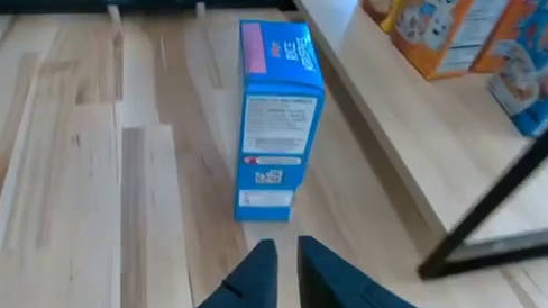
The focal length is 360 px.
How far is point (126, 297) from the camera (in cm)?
23.2
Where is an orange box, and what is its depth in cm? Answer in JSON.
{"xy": [522, 3], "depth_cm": 29.6}
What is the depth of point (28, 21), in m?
0.428
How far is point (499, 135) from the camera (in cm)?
29.3
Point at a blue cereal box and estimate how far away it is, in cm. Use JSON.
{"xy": [283, 96], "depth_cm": 19.0}
